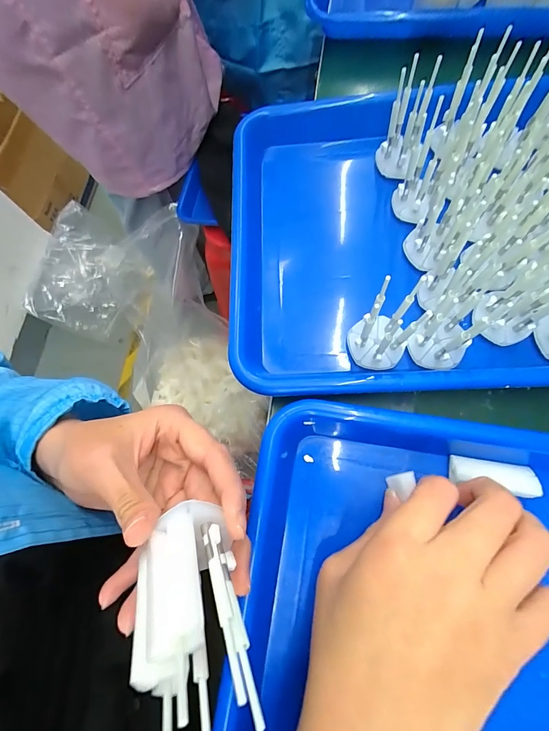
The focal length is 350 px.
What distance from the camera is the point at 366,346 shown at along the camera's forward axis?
0.242 m

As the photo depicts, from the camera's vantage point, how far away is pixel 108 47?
16.25 inches

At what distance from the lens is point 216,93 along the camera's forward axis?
2.017 feet

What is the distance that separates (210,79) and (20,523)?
0.706 meters

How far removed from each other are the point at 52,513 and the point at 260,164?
307mm

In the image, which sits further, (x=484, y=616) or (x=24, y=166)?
(x=24, y=166)

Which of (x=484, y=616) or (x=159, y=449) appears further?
(x=159, y=449)

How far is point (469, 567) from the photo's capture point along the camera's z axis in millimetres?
147

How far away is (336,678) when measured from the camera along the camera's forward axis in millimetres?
141

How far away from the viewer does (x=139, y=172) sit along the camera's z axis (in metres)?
0.590

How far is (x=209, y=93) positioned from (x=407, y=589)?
0.751 m

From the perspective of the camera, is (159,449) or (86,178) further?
(86,178)

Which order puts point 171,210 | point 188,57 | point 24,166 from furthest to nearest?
point 24,166 → point 171,210 → point 188,57

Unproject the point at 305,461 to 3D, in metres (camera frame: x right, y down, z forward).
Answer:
(0.021, 0.064, 0.231)

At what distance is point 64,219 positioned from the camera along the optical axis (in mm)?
981

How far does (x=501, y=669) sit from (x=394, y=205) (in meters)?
0.284

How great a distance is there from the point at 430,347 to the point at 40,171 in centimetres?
128.7

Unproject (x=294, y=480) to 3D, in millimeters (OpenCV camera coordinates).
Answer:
(13, 76, 229)

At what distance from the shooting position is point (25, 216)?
93.7cm

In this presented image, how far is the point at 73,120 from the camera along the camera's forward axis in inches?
18.98

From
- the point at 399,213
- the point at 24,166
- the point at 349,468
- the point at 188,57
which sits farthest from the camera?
the point at 24,166

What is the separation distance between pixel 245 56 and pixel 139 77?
0.308 m

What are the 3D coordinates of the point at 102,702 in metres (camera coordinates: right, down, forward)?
(-0.116, 0.228, 0.236)
